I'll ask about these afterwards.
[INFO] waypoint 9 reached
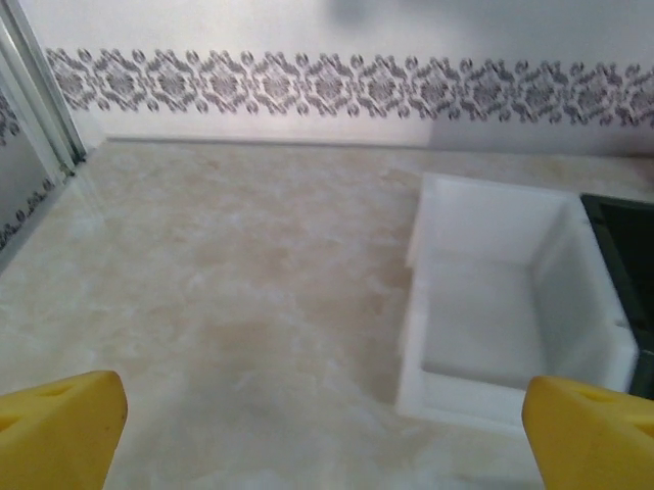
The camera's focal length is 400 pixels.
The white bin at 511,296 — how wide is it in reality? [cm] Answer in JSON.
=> {"estimate_cm": 12.3}
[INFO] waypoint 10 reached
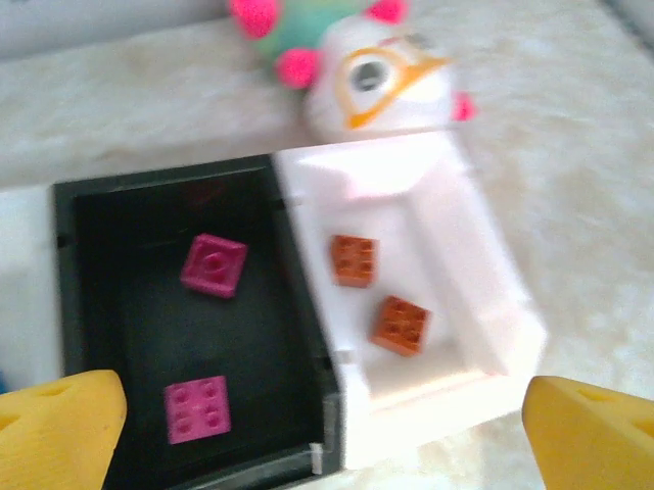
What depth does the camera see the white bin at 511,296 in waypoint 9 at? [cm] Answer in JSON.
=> {"estimate_cm": 33.5}
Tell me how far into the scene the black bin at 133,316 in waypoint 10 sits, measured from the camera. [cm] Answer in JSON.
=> {"estimate_cm": 25.9}
